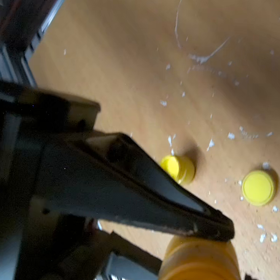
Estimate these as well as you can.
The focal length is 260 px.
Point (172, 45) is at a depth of 339mm.
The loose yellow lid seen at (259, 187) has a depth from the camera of 233mm.
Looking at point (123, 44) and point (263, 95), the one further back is point (123, 44).
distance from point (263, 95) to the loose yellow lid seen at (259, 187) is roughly 90mm
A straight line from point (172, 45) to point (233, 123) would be 134mm long.
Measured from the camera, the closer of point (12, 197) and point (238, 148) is point (12, 197).
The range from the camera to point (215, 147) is 279mm.
